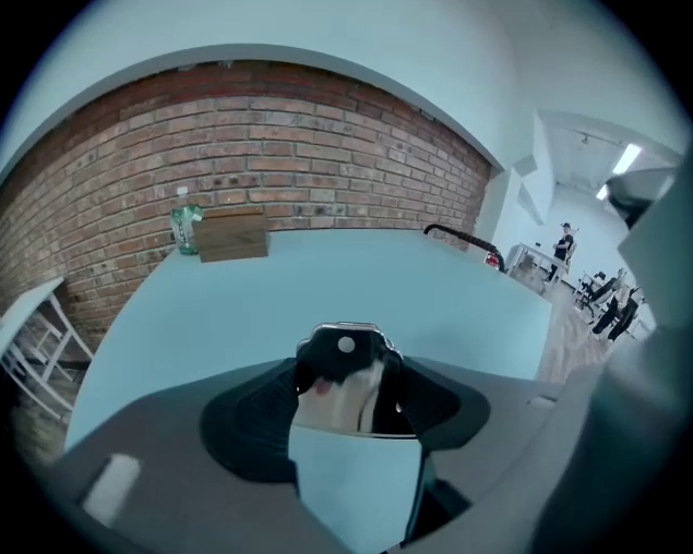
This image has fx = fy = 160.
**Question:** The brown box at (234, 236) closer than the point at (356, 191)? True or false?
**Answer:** true

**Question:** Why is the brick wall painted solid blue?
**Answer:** It isn't; the bricks are reddish-brown.

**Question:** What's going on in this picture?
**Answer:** A gripper is held over a pale table with a few objects near its far edge, beside a brick wall in a bright room where people are visible in the background.

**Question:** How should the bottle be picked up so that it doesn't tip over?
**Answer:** Grip it gently around its middle, keeping it upright.

